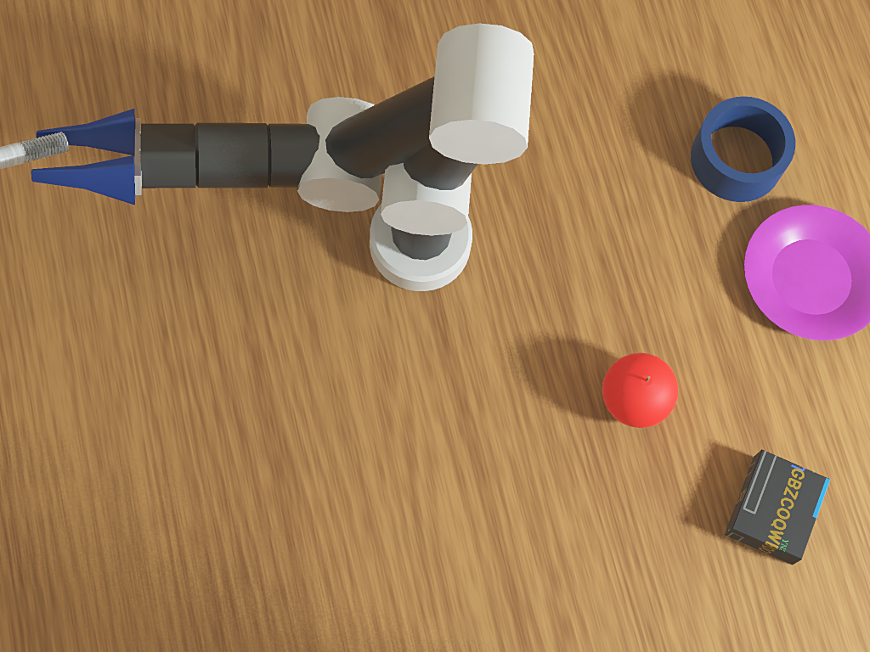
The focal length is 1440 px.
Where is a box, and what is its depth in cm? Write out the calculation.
Position in the image: (777, 507)
Endpoints: (761, 550), (794, 463)
Size in pixels = √((794 − 761)² + (550 − 463)²) = 93 px
Real size ≈ 8.8 cm
Distance from the camera = focal length × real size / size in pixels = 1440 × 8.8 / 93 = 136.3 cm
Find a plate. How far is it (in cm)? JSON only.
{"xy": [811, 272], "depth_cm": 146.1}
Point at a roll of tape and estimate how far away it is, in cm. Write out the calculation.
Position in the image: (754, 121)
Endpoints: (712, 193), (771, 104)
Size in pixels = √((771 − 712)² + (193 − 104)²) = 107 px
Real size ≈ 10.8 cm
Distance from the camera = focal length × real size / size in pixels = 1440 × 10.8 / 107 = 145.3 cm
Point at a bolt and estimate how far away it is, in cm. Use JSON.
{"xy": [33, 149], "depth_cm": 132.2}
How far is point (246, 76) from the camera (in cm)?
150.2
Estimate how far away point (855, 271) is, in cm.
146.1
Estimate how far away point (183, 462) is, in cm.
136.7
